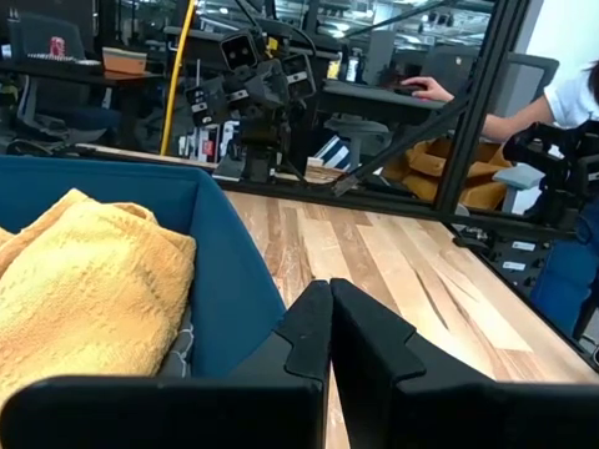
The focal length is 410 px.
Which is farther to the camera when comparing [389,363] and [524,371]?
[524,371]

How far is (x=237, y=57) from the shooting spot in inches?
21.81

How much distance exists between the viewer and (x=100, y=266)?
0.24 meters

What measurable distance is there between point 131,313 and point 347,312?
0.615 ft

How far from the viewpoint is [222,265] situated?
23.1 cm

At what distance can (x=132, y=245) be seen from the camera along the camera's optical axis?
263 millimetres

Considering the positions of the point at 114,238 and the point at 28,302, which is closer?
the point at 28,302

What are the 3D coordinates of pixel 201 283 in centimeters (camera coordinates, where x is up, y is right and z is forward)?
(-4.0, -6.6, 26.6)

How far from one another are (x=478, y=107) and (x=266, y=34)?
1.389 feet

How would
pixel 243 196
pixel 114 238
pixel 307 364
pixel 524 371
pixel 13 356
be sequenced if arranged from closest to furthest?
pixel 307 364 < pixel 13 356 < pixel 114 238 < pixel 524 371 < pixel 243 196

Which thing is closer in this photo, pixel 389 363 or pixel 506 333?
pixel 389 363

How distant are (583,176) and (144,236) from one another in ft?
2.37

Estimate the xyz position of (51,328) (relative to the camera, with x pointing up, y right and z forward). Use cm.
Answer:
(-5.4, -12.8, 20.1)

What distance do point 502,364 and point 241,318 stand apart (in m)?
0.33

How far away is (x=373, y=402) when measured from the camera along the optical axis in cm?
6.5

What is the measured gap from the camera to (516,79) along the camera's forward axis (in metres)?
1.58

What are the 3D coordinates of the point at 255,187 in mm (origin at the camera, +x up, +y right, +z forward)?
(70, -86, 769)

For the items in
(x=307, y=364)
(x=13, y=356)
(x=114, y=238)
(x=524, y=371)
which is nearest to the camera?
(x=307, y=364)

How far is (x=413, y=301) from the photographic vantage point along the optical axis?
0.50 metres

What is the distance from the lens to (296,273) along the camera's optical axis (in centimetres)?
50.8

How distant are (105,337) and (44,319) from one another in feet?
0.10

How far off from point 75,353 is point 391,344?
0.18 metres

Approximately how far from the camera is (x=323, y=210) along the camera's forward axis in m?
0.75
